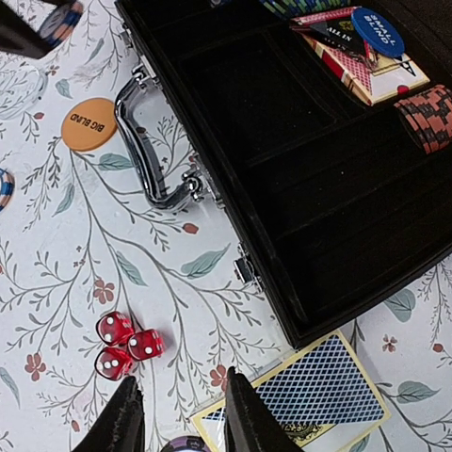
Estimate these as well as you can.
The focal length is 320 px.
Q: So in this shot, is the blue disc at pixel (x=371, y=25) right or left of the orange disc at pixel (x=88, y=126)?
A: right
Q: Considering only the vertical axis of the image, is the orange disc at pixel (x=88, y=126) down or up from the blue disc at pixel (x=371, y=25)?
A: down
